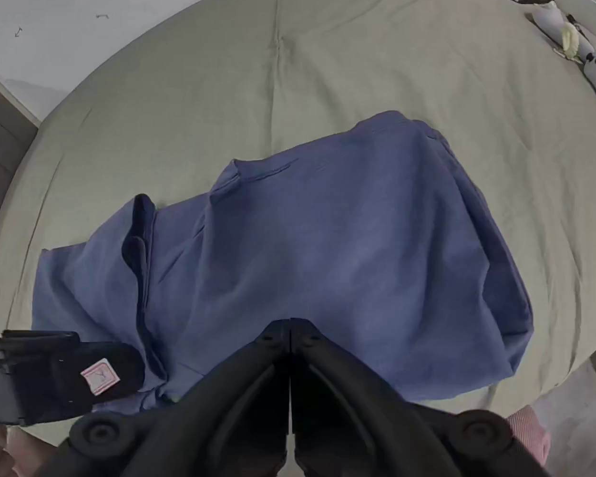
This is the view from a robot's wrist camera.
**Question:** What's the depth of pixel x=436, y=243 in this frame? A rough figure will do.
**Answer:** 5 inches.

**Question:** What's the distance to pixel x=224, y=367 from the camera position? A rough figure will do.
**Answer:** 3 inches.

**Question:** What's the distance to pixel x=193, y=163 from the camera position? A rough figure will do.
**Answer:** 10 inches.

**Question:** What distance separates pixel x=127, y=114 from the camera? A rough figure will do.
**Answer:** 14 inches.

